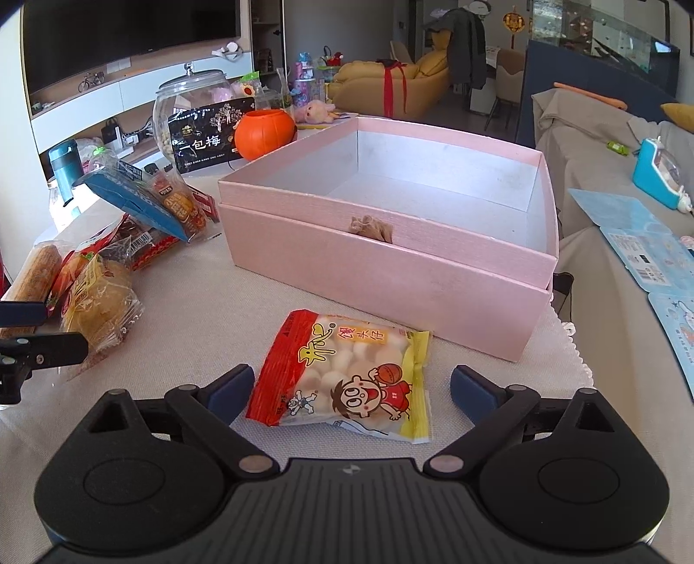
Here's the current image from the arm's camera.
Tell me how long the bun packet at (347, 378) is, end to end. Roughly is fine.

0.07 meters

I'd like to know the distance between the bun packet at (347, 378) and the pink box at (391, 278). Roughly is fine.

0.06 meters

